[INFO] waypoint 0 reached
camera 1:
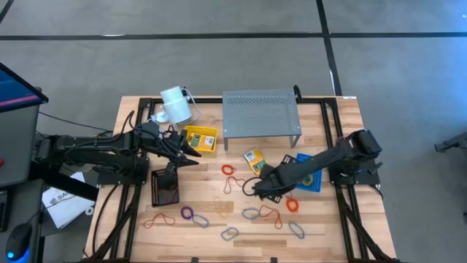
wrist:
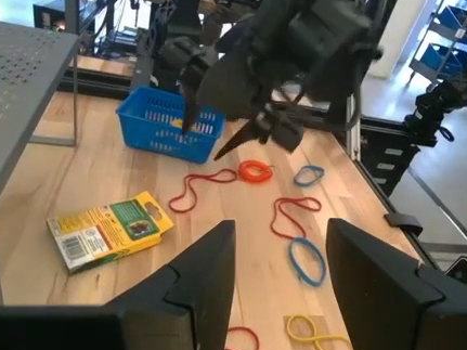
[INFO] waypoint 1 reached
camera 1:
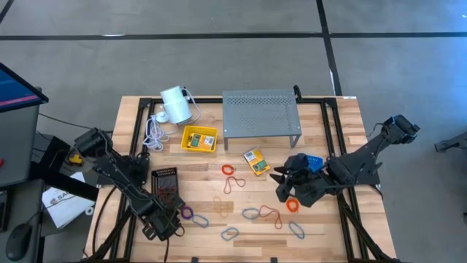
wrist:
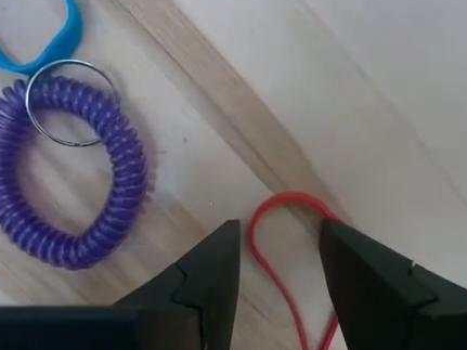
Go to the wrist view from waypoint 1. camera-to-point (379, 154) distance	4 in
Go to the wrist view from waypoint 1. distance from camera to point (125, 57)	4 in
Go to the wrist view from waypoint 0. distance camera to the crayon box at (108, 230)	15 in
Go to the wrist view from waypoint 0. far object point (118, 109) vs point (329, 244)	point (118, 109)
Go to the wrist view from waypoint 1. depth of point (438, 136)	4 in
